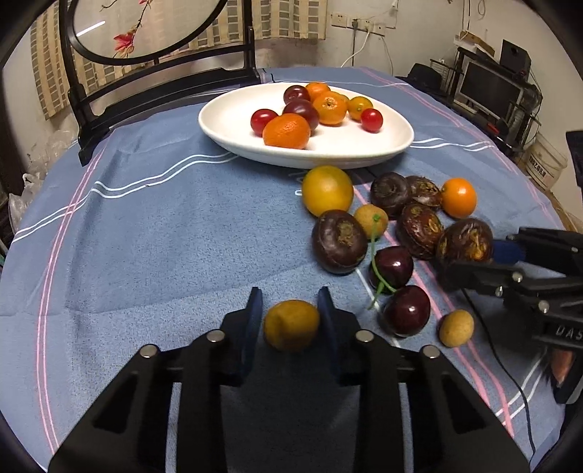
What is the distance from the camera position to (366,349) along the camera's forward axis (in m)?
0.07

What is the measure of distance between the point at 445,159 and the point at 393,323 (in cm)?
25.3

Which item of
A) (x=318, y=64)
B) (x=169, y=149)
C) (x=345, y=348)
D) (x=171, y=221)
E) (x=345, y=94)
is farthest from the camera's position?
(x=318, y=64)

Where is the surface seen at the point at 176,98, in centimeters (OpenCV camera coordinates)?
(-20.8, -26.0, 31.4)

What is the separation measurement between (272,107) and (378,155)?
204 millimetres

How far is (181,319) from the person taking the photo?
11.6 centimetres

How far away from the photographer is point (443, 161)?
229 millimetres

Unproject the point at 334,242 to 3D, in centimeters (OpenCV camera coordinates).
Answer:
(2.6, 0.2, 12.5)

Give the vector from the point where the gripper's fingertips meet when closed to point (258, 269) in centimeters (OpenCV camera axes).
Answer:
(-1.9, -1.6, 0.9)

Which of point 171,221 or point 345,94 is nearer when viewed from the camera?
point 171,221

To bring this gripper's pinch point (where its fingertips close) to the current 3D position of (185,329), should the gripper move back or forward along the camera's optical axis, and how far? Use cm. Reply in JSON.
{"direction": "back", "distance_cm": 1.9}

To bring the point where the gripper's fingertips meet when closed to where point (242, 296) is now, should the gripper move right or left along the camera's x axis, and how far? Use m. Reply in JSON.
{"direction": "left", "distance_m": 0.027}

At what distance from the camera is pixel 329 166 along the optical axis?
0.15m

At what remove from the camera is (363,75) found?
496mm

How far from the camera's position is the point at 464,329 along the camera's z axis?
3.62 inches

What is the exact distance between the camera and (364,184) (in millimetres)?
192

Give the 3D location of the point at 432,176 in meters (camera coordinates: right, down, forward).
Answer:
(0.156, -0.069, 0.201)

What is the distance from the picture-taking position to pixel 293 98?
0.26 metres

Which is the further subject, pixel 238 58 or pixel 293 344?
pixel 238 58

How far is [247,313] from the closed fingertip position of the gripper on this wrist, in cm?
3.9

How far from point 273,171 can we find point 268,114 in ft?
0.24

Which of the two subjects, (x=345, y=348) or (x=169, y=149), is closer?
(x=345, y=348)

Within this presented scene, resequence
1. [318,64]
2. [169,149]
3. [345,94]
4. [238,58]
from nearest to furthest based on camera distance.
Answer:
[169,149], [345,94], [238,58], [318,64]

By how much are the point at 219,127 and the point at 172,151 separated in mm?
66

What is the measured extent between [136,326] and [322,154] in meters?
0.17

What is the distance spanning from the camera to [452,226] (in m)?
0.11

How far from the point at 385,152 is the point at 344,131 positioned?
107 millimetres
